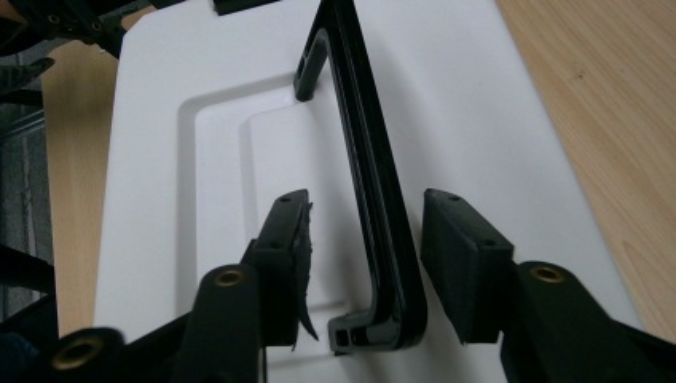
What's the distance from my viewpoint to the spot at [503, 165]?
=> 4.8 in
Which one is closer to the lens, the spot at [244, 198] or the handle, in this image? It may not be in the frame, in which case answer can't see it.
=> The handle
